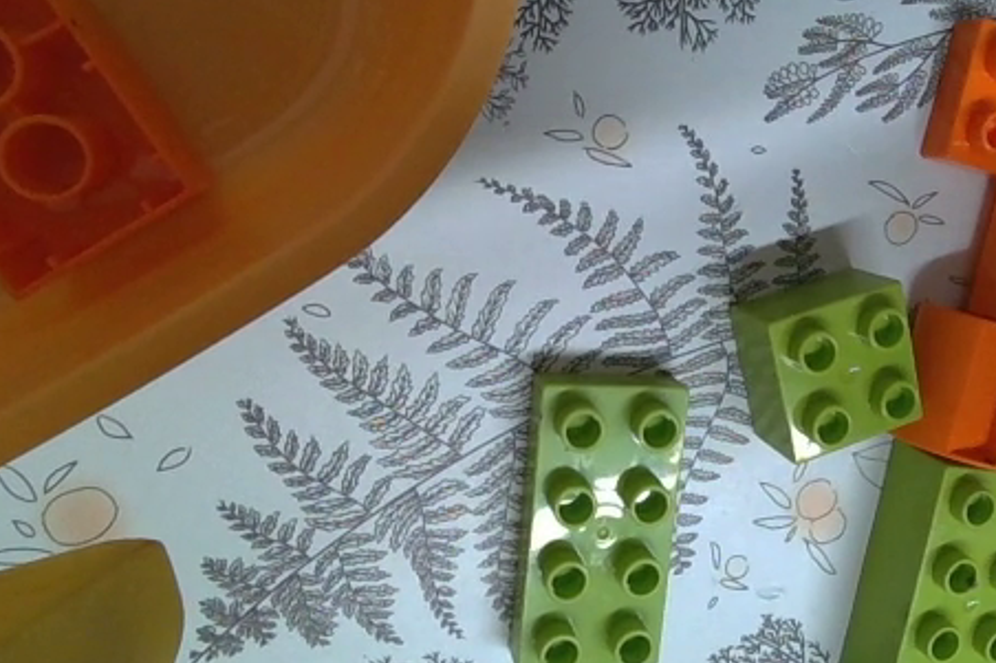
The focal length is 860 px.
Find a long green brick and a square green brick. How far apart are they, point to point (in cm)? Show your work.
Long green brick: at (600, 525), depth: about 17.8 cm
Square green brick: at (827, 364), depth: about 17.1 cm
Offset across the image: about 5.7 cm
Depth offset = 17.8 - 17.1 = 0.7 cm
Distance = sqrt(offset across the image^2 + depth offset^2) = sqrt(5.7^2 + 0.7^2) = 5.7 cm
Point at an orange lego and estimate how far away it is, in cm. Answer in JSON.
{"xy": [7, 104], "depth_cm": 12.7}
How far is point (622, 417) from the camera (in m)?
0.175
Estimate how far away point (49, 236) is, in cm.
13.1
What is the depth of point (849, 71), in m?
0.189
